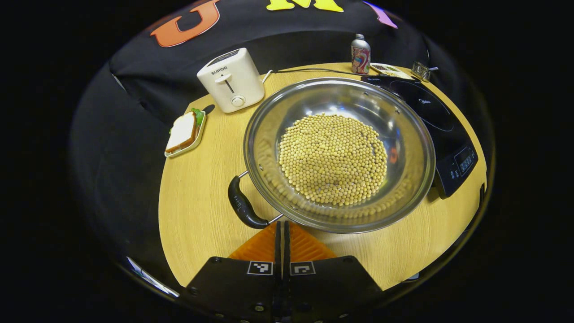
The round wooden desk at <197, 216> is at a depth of 22.2 cm.
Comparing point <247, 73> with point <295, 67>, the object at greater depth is point <295, 67>.
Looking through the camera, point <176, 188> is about 26.6 cm away.
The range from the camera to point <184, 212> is 23.1 cm.
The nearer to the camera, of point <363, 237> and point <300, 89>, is point <363, 237>.
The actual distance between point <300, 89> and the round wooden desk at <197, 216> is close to 32.7 cm.
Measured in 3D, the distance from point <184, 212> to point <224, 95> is 31.1 cm.
